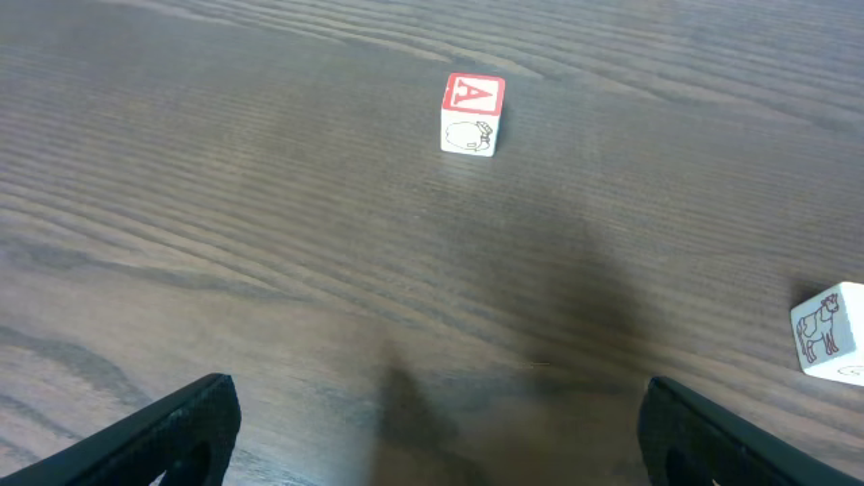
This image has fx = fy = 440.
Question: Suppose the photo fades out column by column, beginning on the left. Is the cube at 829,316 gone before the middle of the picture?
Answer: No

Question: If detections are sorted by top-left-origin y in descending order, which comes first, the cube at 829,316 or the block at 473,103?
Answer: The cube

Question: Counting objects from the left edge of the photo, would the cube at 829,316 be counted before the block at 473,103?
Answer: No

